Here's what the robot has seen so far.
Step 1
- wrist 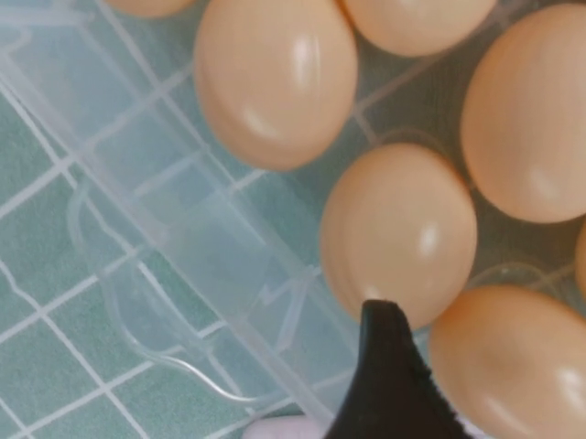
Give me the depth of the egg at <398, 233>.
138 mm
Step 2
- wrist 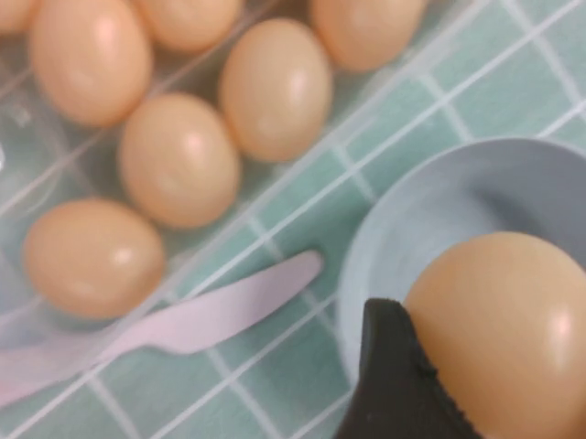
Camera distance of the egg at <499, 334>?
101 mm
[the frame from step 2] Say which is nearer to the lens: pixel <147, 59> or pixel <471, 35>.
pixel <147, 59>
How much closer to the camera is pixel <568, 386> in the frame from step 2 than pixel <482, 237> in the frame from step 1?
75 mm
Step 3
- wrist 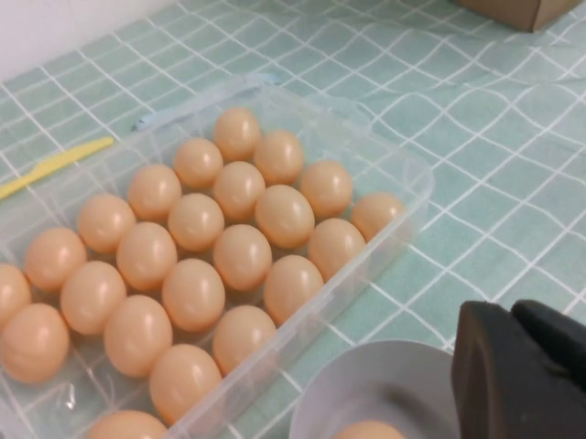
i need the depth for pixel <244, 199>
438 mm
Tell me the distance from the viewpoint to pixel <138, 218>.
442 mm
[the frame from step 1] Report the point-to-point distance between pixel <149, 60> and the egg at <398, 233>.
94 mm
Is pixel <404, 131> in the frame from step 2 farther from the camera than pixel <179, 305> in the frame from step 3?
no
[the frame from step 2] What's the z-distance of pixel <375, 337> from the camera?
95 mm
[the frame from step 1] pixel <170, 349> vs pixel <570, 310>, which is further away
pixel <170, 349>
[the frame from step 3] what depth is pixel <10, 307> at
386 mm
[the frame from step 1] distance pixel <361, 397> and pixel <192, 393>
154 mm
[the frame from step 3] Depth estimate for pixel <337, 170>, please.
436 mm
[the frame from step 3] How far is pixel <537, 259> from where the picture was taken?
407 mm
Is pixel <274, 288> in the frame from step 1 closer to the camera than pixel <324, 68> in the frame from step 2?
yes
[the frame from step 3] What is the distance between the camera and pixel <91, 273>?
386 mm
